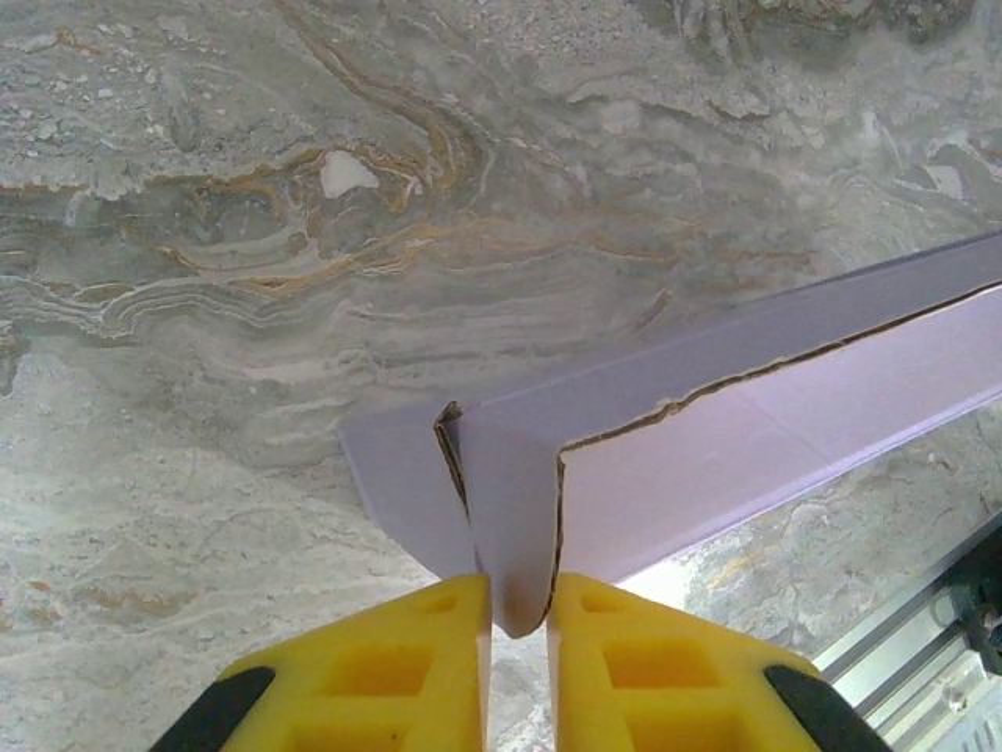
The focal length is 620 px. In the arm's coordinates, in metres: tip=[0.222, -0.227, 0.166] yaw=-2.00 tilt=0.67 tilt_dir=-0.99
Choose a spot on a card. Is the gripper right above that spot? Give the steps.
Card: at (736, 439)
Where the gripper would land: (504, 600)
Error right in the image ≈ 0.047 m
Error up in the image ≈ 0.025 m
Image right, in the arm's axes = (cos(yaw), sin(yaw)) = (cos(-2.00), sin(-2.00)) = (-0.416, -0.909)
Image up, in the arm's axes = (-sin(yaw), cos(yaw)) = (0.909, -0.416)
Move = error right * image right + error up * image up = 0.047 * (-0.416, -0.909) + 0.025 * (0.909, -0.416) = (0.003, -0.053) m
Target = tip + move = (0.222, -0.227) + (0.003, -0.053) = (0.225, -0.280) m
Distance to move = sqrt(0.003^2 + (-0.053)^2) = 0.053 m
Lined up (within 0.02 m)? 0.053 >= 0.02, so no
